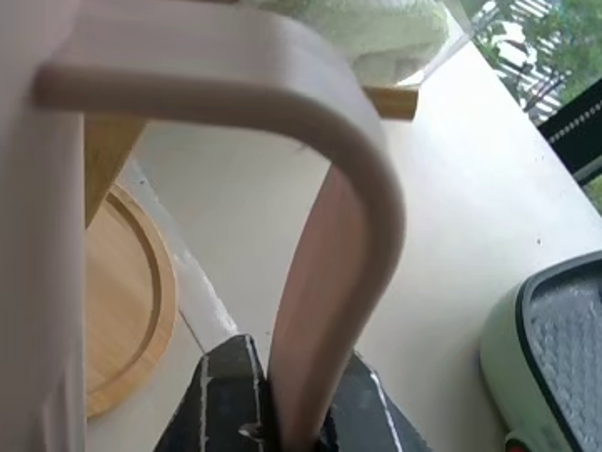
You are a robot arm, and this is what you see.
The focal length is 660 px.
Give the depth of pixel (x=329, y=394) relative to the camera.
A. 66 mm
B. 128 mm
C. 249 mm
A
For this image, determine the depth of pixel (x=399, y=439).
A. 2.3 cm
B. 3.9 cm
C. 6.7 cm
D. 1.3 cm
C
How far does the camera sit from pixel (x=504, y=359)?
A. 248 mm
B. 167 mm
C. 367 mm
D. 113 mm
C
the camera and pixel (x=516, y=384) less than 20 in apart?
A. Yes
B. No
A
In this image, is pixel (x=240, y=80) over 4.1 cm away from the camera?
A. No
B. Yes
B
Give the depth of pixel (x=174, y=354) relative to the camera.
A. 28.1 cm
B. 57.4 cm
A
